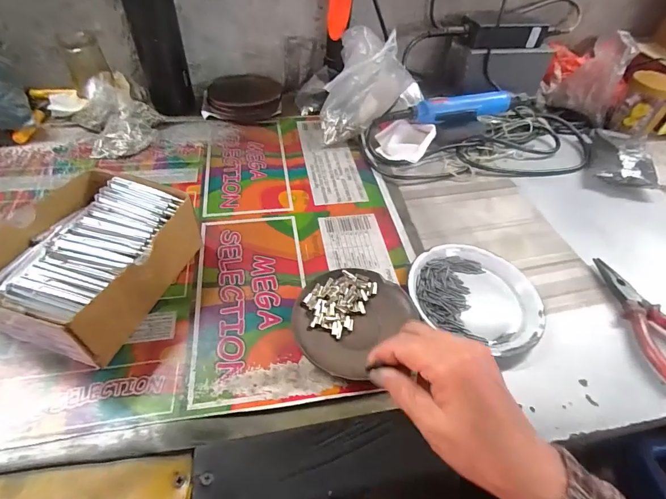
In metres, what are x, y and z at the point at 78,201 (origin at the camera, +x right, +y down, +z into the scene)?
(-0.252, -0.047, 0.367)

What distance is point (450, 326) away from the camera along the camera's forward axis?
35.6cm

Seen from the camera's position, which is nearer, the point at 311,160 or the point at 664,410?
the point at 664,410

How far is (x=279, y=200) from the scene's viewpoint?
470 millimetres

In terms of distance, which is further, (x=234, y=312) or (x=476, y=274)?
(x=476, y=274)

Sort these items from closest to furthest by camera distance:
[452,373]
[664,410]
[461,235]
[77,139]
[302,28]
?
[452,373]
[664,410]
[461,235]
[77,139]
[302,28]

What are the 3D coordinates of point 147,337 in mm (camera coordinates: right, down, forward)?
(-166, 79, 332)

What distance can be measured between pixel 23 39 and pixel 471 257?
69.1cm

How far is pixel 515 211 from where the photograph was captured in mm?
493

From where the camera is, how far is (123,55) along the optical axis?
0.574 m

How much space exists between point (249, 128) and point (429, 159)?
28.1cm

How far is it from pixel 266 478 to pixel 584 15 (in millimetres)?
888

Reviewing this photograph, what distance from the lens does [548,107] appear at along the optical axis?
2.288 feet

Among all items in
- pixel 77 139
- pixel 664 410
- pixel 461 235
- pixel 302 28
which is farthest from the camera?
pixel 302 28

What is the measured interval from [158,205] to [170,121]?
0.264 m

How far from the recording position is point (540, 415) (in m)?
0.315

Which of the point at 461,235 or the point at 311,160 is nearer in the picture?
the point at 461,235

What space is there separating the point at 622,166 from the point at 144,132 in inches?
26.82

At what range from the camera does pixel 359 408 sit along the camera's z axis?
301 millimetres

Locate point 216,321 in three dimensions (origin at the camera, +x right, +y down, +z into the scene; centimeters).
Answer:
(-10.9, 6.8, 35.0)

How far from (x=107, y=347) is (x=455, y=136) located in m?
0.544

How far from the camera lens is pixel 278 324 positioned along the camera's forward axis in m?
0.353

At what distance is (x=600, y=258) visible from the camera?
441 millimetres
